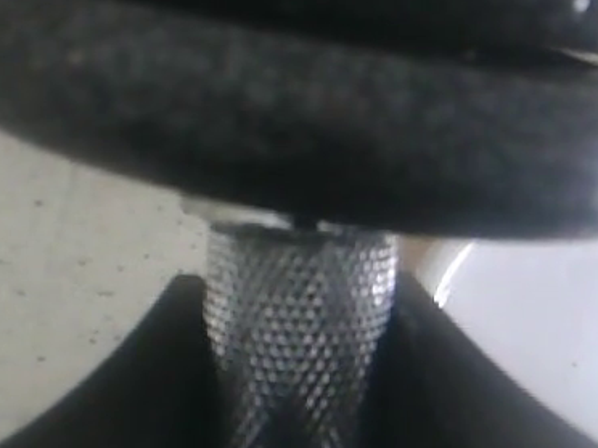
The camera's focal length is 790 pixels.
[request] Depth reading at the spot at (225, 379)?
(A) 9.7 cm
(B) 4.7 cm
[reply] (A)
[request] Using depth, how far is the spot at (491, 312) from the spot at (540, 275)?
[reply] 1.5 cm
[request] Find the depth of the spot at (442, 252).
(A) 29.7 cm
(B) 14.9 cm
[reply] (B)
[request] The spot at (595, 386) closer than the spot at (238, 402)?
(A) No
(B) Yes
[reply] (A)
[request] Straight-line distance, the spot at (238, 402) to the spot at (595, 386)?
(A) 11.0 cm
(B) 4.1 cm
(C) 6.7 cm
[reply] (A)
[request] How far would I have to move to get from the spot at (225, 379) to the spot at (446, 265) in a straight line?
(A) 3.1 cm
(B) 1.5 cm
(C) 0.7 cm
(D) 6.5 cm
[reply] (D)
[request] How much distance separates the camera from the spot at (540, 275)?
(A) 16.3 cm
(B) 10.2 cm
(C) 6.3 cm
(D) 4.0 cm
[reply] (A)
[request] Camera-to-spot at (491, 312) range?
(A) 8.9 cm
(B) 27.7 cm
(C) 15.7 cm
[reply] (C)
